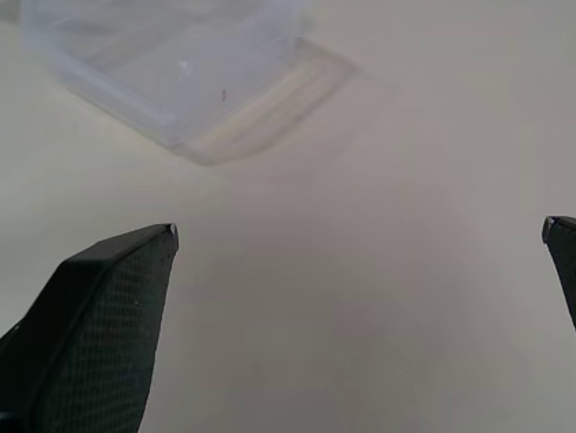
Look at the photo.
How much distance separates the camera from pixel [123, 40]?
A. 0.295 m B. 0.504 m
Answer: A
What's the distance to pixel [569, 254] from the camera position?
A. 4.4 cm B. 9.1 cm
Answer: B
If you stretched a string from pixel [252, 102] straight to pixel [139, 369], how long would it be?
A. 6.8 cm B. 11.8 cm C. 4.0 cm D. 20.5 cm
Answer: D
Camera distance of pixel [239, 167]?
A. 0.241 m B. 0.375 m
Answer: A
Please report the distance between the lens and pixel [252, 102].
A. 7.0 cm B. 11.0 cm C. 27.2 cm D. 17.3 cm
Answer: C
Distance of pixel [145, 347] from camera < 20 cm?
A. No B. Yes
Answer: B
